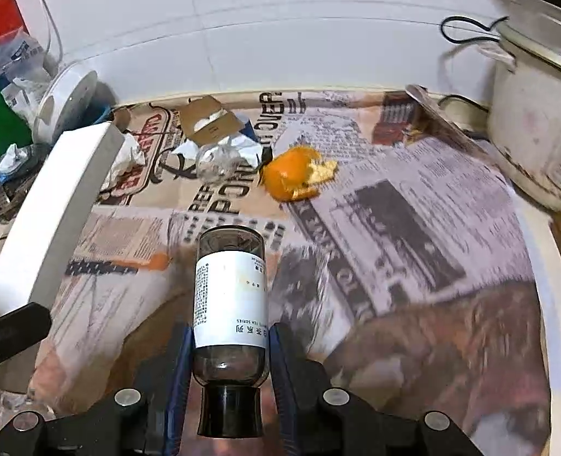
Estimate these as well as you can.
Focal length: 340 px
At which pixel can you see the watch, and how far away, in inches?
Not in frame
Estimate depth: the surface at (x=279, y=455). No need to be exact.
8 inches
Find the depth of the newspaper-covered worktop at (x=427, y=229). No need to be exact.
14 inches
